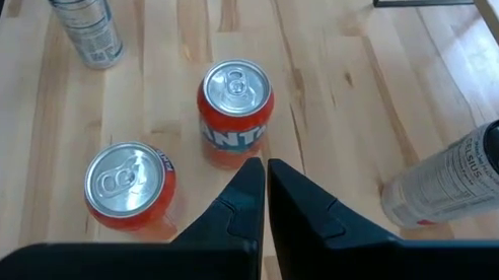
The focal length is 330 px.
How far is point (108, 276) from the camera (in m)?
0.034
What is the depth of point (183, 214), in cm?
33.7
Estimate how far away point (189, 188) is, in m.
0.348
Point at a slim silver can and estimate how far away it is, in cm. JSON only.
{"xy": [471, 175], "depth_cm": 22.8}
